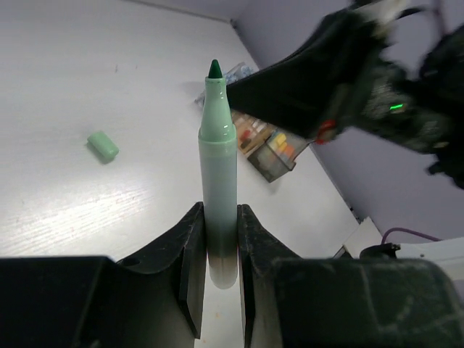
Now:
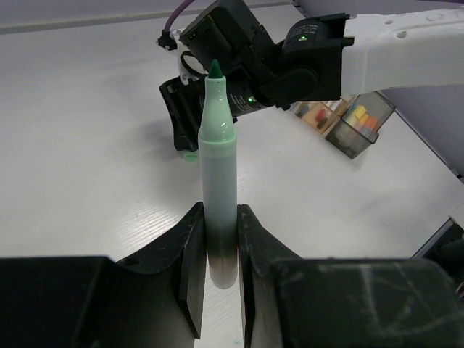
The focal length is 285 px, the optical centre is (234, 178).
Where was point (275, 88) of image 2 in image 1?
moved
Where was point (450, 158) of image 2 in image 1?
[346, 192]
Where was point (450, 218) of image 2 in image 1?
[343, 246]
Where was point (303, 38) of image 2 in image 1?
moved
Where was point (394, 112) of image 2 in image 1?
[308, 145]
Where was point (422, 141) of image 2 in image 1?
[327, 174]
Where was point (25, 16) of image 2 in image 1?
out of view
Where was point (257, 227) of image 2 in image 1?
on the gripper
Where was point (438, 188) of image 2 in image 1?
[336, 218]
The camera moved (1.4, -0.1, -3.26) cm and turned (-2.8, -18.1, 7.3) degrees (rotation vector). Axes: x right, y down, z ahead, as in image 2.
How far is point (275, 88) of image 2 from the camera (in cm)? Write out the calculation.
Same point in image 1: it moved, so can't triangulate
Estimated depth ~ 28.1 cm
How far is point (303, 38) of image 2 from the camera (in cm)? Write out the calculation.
Same point in image 1: it moved, so can't triangulate
Estimated depth ~ 26.5 cm
